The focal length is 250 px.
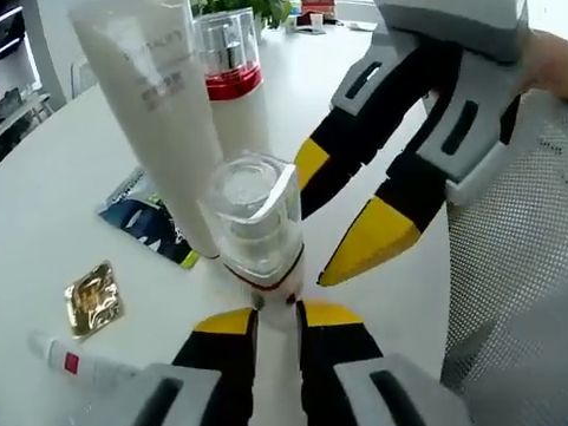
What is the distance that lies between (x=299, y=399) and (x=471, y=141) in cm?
16.2

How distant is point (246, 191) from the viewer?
0.235ft

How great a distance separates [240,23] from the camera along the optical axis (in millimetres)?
107

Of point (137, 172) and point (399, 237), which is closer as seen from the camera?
point (399, 237)

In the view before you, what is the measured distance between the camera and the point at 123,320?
0.157 metres

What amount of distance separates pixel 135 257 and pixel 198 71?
6.90 inches

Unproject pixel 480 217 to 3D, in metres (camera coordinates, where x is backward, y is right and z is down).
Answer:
(-0.176, 0.179, 0.010)

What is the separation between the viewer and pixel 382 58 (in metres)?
0.103

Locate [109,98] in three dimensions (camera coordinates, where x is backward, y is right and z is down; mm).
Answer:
(-69, -65, -41)

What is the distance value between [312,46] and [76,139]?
729 millimetres

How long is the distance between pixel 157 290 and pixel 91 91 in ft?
3.153

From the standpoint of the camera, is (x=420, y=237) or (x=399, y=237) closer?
(x=399, y=237)

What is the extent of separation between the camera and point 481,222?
0.173 metres

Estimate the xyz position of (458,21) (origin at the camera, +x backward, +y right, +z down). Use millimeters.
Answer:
(-57, 71, -72)

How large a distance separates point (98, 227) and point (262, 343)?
0.705 ft

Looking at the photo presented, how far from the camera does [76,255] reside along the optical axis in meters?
0.196

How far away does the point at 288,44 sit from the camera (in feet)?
2.339

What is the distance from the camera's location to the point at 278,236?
8.1 cm

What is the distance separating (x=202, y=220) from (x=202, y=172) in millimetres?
29

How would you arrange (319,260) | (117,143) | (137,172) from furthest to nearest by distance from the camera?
(117,143) > (137,172) > (319,260)

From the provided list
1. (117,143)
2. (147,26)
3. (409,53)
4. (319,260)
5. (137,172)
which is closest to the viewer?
(147,26)

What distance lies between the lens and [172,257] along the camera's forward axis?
197mm

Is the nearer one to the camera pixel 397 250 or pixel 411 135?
pixel 397 250
